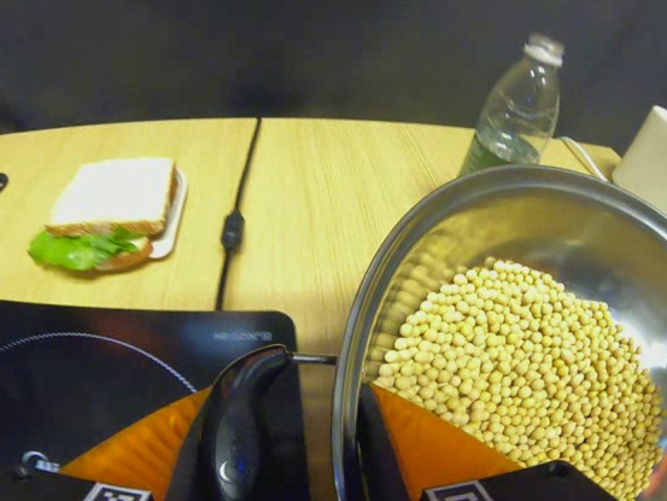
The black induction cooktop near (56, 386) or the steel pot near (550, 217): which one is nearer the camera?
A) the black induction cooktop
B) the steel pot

A

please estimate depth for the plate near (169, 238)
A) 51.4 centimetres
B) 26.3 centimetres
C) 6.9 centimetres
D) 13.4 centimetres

B

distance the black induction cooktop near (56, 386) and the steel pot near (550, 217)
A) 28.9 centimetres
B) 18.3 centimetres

A

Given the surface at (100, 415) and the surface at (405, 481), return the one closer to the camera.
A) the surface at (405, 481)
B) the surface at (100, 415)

A

